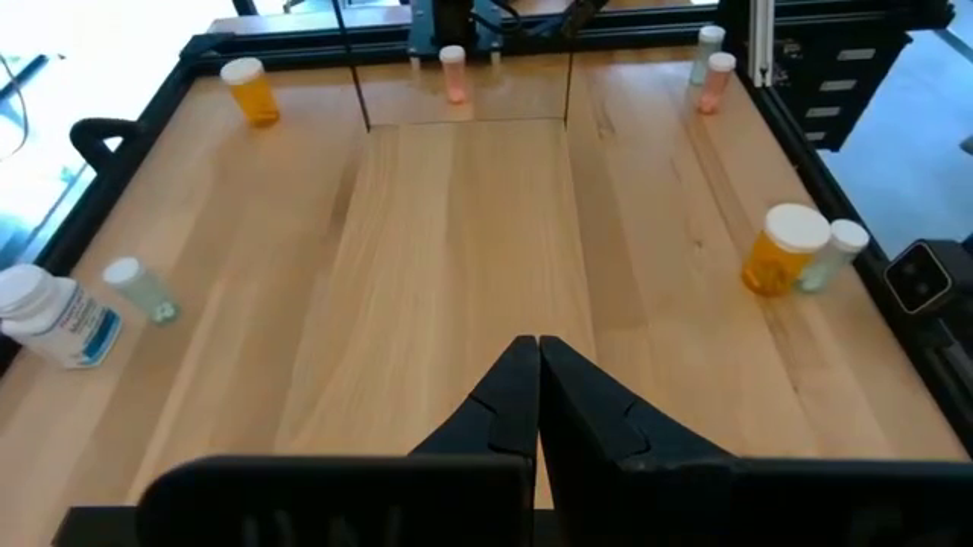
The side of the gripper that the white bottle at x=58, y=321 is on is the left.
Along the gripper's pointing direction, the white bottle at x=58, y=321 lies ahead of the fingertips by 9 inches.
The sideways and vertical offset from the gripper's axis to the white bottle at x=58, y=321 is 13 inches to the left and 4 inches down.
